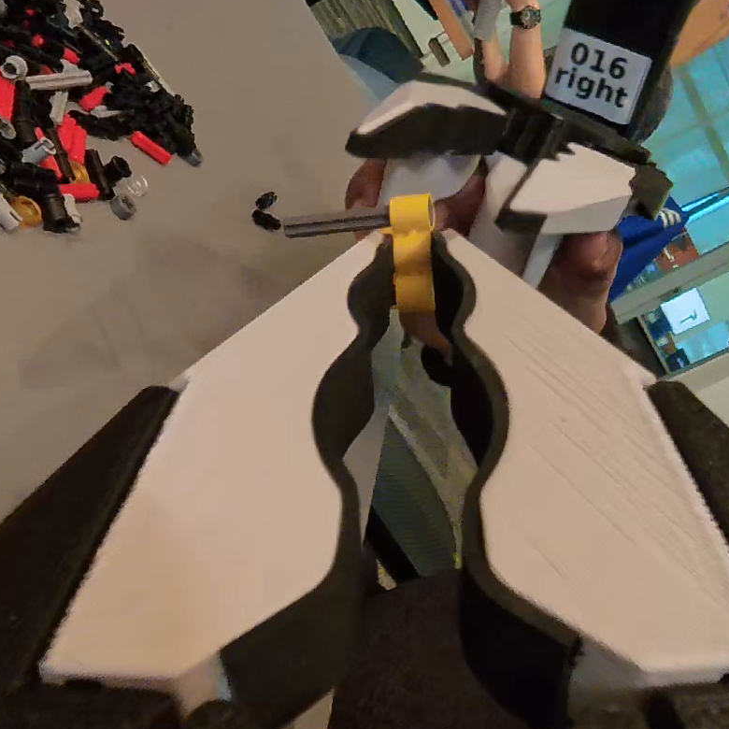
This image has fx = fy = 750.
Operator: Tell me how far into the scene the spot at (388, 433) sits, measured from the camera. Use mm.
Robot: ~507 mm.
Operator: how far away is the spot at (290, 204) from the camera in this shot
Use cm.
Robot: ~37 cm.
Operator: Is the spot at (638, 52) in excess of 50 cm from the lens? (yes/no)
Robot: No.
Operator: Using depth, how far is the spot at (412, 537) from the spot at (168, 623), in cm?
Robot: ~41 cm.
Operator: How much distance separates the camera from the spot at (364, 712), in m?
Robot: ~0.24 m.
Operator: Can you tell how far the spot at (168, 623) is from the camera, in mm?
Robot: ~70 mm.
